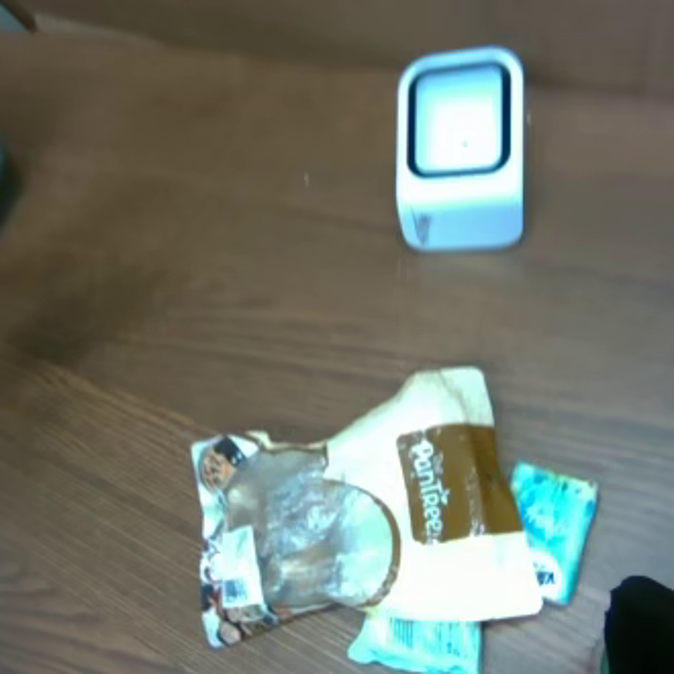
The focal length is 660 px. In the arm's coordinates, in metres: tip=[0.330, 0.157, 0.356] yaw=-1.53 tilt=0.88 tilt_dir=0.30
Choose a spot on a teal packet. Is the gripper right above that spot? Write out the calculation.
Teal packet: pixel (434, 650)
Going straight down, the gripper lands at: (461, 644)
Offset right in the picture ≈ -0.016 m
Offset up in the picture ≈ -0.004 m
Picture right, in the arm's axes = (cos(yaw), sin(yaw)) = (cos(-1.53), sin(-1.53)) = (0.041, -0.999)
Picture up, in the arm's axes = (-sin(yaw), cos(yaw)) = (0.999, 0.041)
Move = offset right × picture right + offset up × picture up = -0.016 × (0.041, -0.999) + (-0.004) × (0.999, 0.041) = (-0.005, 0.016) m
Goal = tip + move = (0.330, 0.157) + (-0.005, 0.016) = (0.325, 0.173) m
Length of the move = √((-0.005)² + 0.016²) = 0.017 m
Lined up (within 0.02 m)? 0.017 < 0.02, so yes
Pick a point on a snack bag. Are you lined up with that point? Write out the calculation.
Snack bag: pixel (366, 519)
Going straight down, the gripper lands at: (461, 644)
Offset right in the picture ≈ -0.048 m
Offset up in the picture ≈ 0.070 m
Picture right, in the arm's axes = (cos(yaw), sin(yaw)) = (cos(-1.53), sin(-1.53)) = (0.041, -0.999)
Picture up, in the arm's axes = (-sin(yaw), cos(yaw)) = (0.999, 0.041)
Move = offset right × picture right + offset up × picture up = -0.048 × (0.041, -0.999) + 0.070 × (0.999, 0.041) = (0.068, 0.051) m
Goal = tip + move = (0.330, 0.157) + (0.068, 0.051) = (0.398, 0.208) m
Length of the move = √(0.068² + 0.051²) = 0.085 m
Lined up (within 0.02 m)? 0.085 ≥ 0.02, so no
